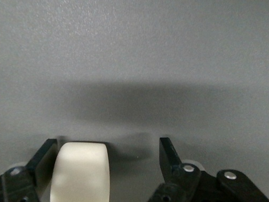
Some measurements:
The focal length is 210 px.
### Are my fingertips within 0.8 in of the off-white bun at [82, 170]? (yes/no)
no

